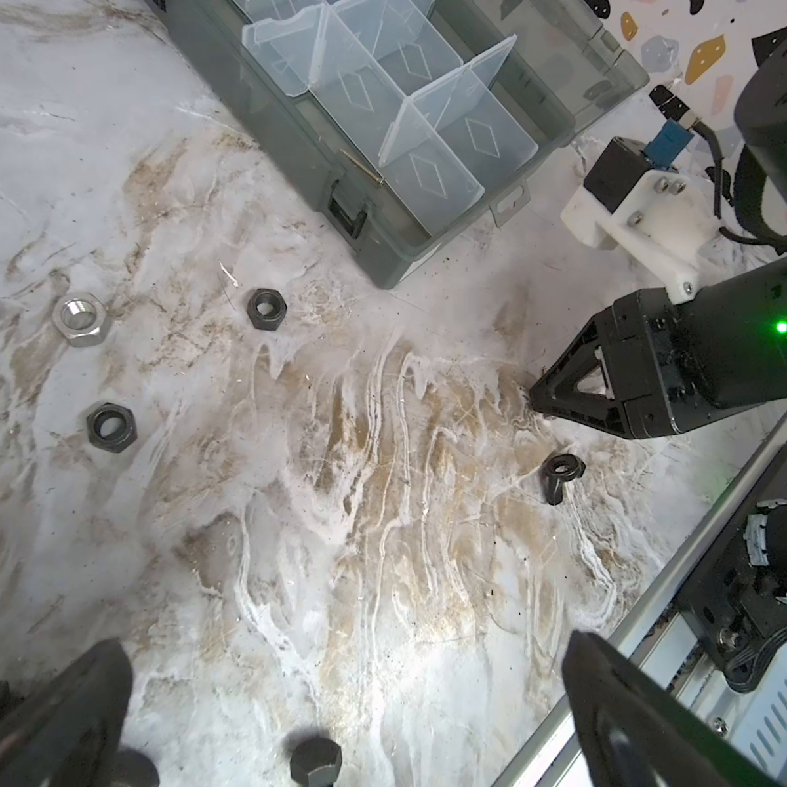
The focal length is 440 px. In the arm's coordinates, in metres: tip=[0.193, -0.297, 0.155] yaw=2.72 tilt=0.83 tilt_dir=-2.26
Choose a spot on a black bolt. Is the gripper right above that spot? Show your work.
Black bolt: pixel (316, 759)
Going straight down, the gripper lands at: (264, 616)
Error right in the picture ≈ 0.026 m
Error up in the picture ≈ -0.057 m
Picture right, in the arm's axes = (cos(yaw), sin(yaw)) = (cos(2.72), sin(2.72)) = (-0.912, 0.409)
Picture up, in the arm's axes = (-sin(yaw), cos(yaw)) = (-0.409, -0.912)
Move = error right * picture right + error up * picture up = 0.026 * (-0.912, 0.409) + (-0.057) * (-0.409, -0.912) = (0.000, 0.063) m
New position = tip + move = (0.193, -0.297) + (0.000, 0.063) = (0.193, -0.234) m
Length of the move = sqrt(0.000^2 + 0.063^2) = 0.063 m
Lined up (within 0.02 m)? 0.063 >= 0.02, so no
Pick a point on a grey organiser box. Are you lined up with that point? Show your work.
Grey organiser box: pixel (267, 130)
Going straight down, the gripper lands at: (264, 616)
Error right in the picture ≈ -0.017 m
Error up in the picture ≈ 0.272 m
Picture right, in the arm's axes = (cos(yaw), sin(yaw)) = (cos(2.72), sin(2.72)) = (-0.912, 0.409)
Picture up, in the arm's axes = (-sin(yaw), cos(yaw)) = (-0.409, -0.912)
Move = error right * picture right + error up * picture up = -0.017 * (-0.912, 0.409) + 0.272 * (-0.409, -0.912) = (-0.096, -0.255) m
New position = tip + move = (0.193, -0.297) + (-0.096, -0.255) = (0.097, -0.552) m
Length of the move = sqrt((-0.096)^2 + (-0.255)^2) = 0.272 m
Lined up (within 0.02 m)? 0.272 >= 0.02, so no
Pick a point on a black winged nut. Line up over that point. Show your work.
Black winged nut: pixel (562, 471)
Going straight down, the gripper lands at: (264, 616)
Error right in the picture ≈ 0.190 m
Error up in the picture ≈ 0.078 m
Picture right, in the arm's axes = (cos(yaw), sin(yaw)) = (cos(2.72), sin(2.72)) = (-0.912, 0.409)
Picture up, in the arm's axes = (-sin(yaw), cos(yaw)) = (-0.409, -0.912)
Move = error right * picture right + error up * picture up = 0.190 * (-0.912, 0.409) + 0.078 * (-0.409, -0.912) = (-0.205, 0.007) m
New position = tip + move = (0.193, -0.297) + (-0.205, 0.007) = (-0.012, -0.290) m
Length of the move = sqrt((-0.205)^2 + 0.007^2) = 0.205 m
Already lined up (within 0.02 m)? 0.205 >= 0.02, so no
